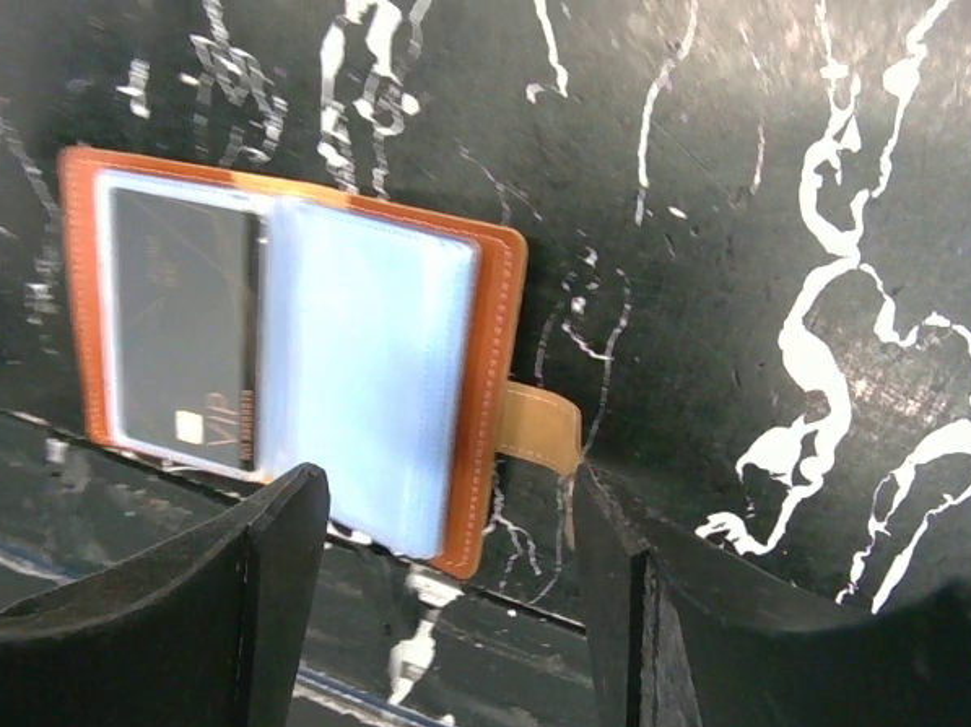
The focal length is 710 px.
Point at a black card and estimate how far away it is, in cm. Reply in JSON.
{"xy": [186, 244], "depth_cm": 21.5}
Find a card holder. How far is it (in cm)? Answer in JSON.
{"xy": [518, 422], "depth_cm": 21.6}
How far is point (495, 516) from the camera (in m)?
0.23
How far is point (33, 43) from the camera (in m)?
0.22
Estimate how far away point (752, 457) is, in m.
0.20
